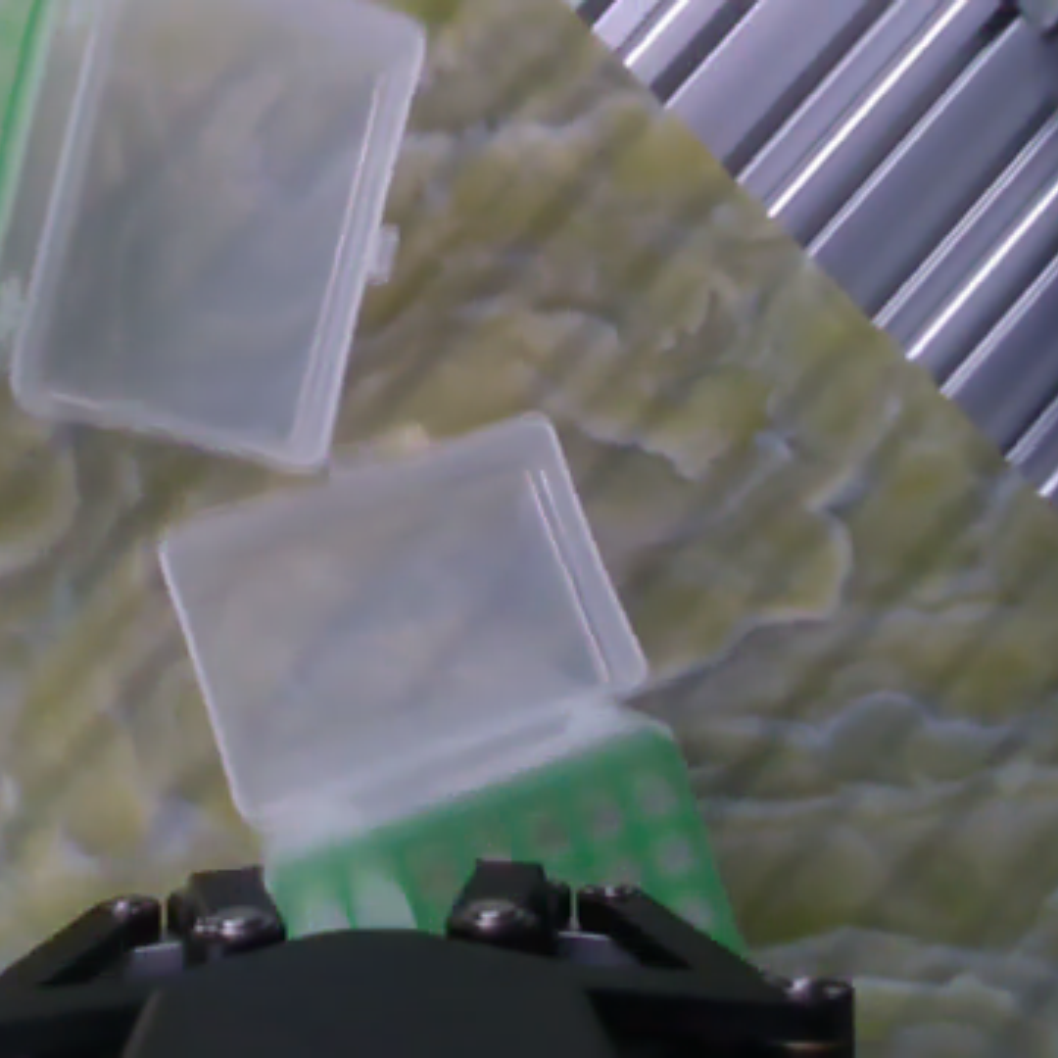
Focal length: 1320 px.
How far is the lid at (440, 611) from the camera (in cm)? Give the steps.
Physical span ~ 16.0 cm
Edge pixels: (202, 684), (601, 562)
Span in the image = sqrt((601 - 202)**2 + (684 - 562)**2) = 417 px
Depth = focal length * physical span / span in the image = 1320 * 16.0 / 417 = 50.6 cm
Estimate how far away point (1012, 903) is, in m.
0.547
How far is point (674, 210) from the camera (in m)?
0.509
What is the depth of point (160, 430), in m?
0.474
